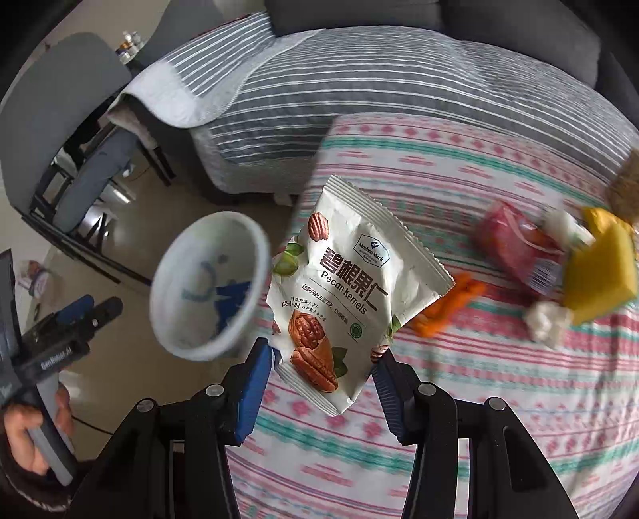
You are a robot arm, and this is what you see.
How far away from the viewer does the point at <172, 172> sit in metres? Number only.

0.940

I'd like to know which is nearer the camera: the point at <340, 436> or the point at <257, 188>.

point at <340, 436>

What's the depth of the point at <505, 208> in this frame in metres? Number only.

0.146

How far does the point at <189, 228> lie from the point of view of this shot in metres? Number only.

0.300

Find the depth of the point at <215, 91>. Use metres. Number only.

0.356

